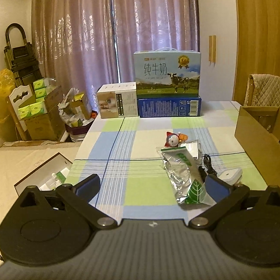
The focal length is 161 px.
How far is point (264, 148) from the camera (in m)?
0.381
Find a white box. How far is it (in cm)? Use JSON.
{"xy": [117, 101], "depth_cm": 70.1}
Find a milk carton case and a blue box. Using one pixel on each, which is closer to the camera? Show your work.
Milk carton case: at (167, 73), depth ≈ 62.8 cm
Blue box: at (169, 106), depth ≈ 70.6 cm
Compare the depths: 62.8 < 70.6
Closer: milk carton case
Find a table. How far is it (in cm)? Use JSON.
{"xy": [136, 151], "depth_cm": 54.1}
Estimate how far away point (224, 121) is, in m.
0.682
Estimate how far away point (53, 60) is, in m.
1.453
